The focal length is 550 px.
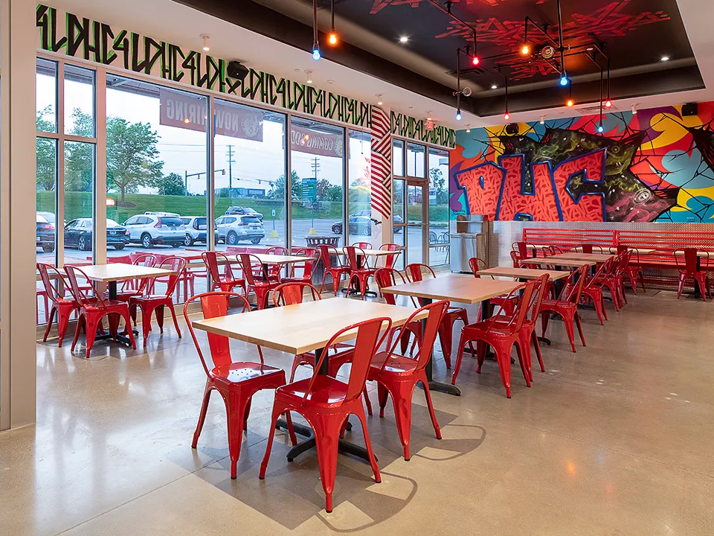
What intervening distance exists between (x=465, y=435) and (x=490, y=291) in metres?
1.60

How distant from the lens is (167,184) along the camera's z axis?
7988 mm

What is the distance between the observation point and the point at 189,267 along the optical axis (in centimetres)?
831

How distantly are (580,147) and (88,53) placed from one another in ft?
33.6

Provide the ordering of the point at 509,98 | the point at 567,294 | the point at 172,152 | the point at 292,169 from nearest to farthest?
1. the point at 567,294
2. the point at 172,152
3. the point at 292,169
4. the point at 509,98

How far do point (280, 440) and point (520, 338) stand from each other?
2260 mm

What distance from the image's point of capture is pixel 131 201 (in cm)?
756

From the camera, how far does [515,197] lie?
13.8 meters

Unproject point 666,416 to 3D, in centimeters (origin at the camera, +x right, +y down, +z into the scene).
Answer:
(222, 106, 394)

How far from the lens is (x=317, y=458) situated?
295 cm

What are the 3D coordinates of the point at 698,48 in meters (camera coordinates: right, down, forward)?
(4.72, -3.02, 7.59)

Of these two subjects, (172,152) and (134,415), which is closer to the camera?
(134,415)

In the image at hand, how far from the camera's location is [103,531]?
2456mm

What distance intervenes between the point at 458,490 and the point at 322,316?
133cm

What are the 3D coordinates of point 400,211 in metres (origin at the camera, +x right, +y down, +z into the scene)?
(1.05, -1.37, 13.22)

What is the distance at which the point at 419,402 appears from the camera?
420 cm

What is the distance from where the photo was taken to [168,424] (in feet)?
12.3

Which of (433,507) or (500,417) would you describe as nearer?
(433,507)

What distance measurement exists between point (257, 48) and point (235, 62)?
2.55ft

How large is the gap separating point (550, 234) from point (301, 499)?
38.2 feet

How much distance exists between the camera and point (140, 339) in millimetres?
6288

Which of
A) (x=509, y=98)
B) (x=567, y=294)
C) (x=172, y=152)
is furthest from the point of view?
(x=509, y=98)
